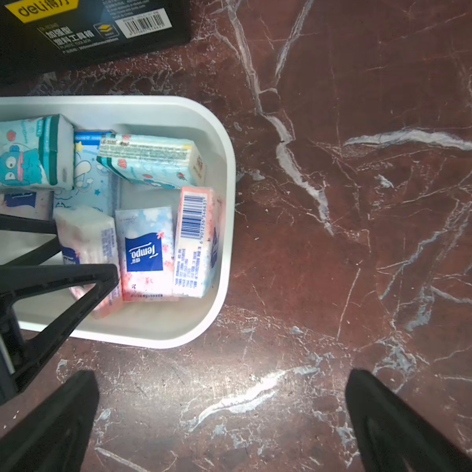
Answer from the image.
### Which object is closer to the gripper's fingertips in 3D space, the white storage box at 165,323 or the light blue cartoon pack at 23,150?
The white storage box

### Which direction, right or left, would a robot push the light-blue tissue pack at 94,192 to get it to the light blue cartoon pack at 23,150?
Left

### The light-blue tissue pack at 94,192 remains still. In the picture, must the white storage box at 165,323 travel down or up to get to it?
Up

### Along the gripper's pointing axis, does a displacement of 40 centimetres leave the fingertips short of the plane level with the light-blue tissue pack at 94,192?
Nope

